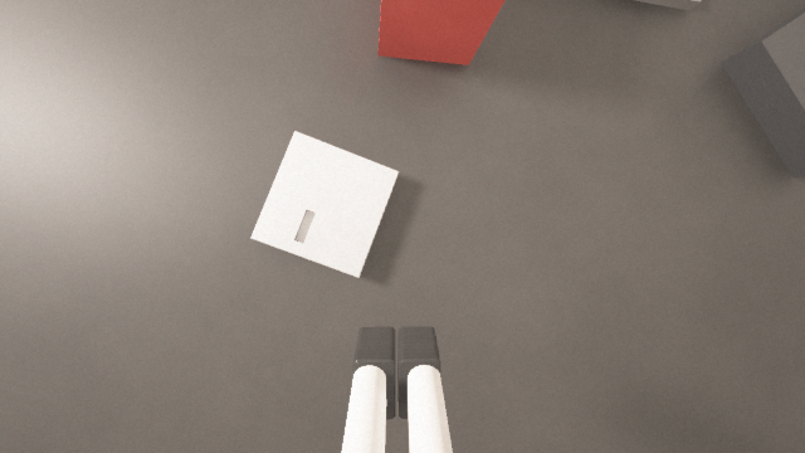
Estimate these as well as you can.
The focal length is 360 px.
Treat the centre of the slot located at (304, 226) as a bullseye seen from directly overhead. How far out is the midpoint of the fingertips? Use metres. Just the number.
0.061
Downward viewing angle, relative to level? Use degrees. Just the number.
83
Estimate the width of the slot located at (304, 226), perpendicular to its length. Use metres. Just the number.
0.005
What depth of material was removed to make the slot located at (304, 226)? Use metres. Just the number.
0.004
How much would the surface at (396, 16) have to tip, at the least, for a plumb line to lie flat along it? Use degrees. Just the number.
0
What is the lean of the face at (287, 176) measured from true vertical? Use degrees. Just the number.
90
